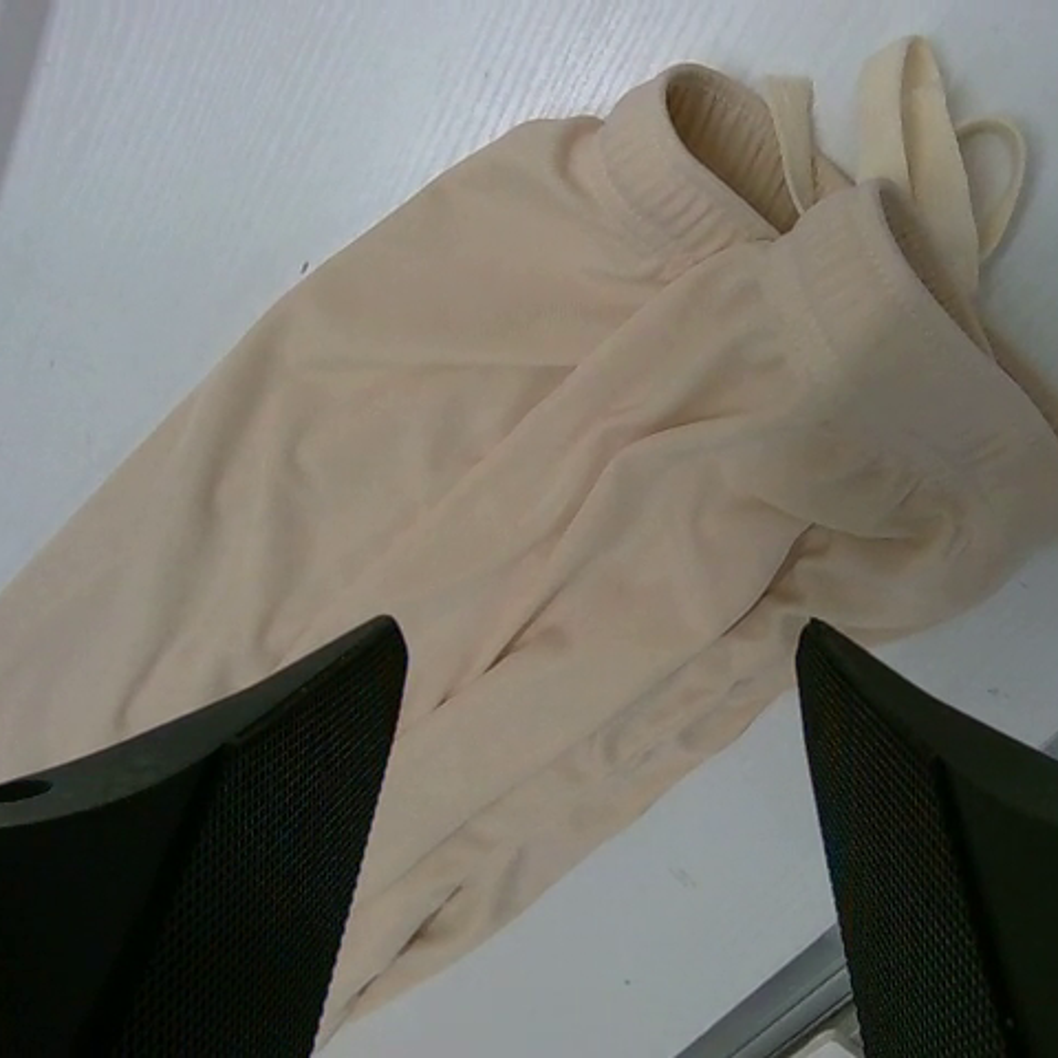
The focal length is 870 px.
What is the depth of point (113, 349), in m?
0.318
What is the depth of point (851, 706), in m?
0.113
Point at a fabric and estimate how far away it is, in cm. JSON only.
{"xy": [611, 417], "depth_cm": 27.5}
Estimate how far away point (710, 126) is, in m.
0.245
